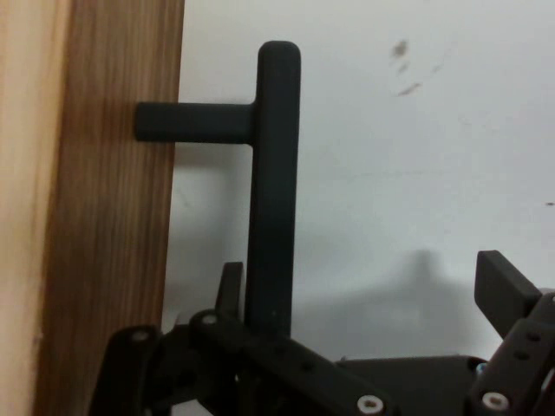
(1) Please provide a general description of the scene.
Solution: A black bar-shaped handle projects from a brown wooden surface on the left side of the view. Black gripper parts with visible screws extend across the lower part of the image. Behind them is a pale surface with a few dark marks and soft shadows.
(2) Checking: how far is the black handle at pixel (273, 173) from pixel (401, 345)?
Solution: Around 103 millimeters, point to point.
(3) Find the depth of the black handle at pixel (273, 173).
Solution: Approximately 163 millimeters.
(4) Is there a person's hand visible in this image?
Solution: No, none is visible.
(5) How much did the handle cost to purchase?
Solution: The photo cannot show its price.
